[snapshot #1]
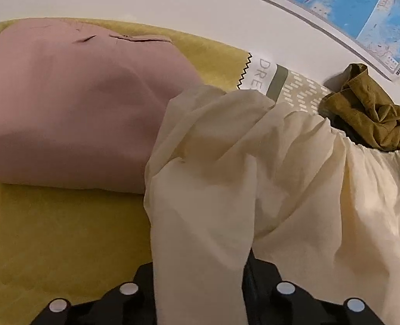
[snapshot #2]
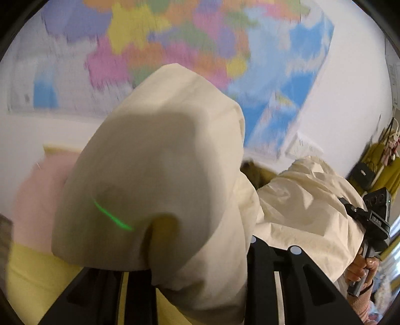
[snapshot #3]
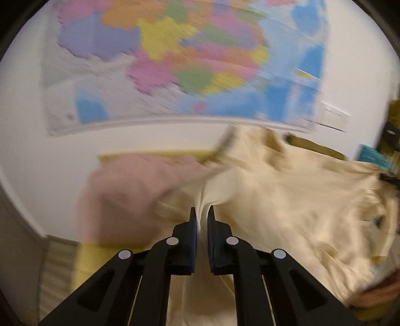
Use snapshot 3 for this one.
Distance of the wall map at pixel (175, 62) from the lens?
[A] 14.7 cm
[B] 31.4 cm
B
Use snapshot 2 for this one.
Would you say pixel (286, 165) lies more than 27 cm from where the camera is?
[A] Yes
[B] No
A
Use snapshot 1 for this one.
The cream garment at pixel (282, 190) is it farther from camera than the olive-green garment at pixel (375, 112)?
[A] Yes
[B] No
B
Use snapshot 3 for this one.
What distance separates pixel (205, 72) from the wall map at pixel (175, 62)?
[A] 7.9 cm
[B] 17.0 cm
A
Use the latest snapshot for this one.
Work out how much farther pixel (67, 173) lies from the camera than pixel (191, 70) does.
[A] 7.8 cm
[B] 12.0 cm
A
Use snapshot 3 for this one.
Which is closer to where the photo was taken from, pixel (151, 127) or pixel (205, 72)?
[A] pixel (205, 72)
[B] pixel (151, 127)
A
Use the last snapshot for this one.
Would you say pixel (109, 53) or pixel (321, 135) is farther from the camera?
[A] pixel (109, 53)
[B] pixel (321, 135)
B
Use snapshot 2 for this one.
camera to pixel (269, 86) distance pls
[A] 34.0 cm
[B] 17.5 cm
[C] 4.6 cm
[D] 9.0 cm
A
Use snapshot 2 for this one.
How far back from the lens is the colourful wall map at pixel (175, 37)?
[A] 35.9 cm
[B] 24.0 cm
B
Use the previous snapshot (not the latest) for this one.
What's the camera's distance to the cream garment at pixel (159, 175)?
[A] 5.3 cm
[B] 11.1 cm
A
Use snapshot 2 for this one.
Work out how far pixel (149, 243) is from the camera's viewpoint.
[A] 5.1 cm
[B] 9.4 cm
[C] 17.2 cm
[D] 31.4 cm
A
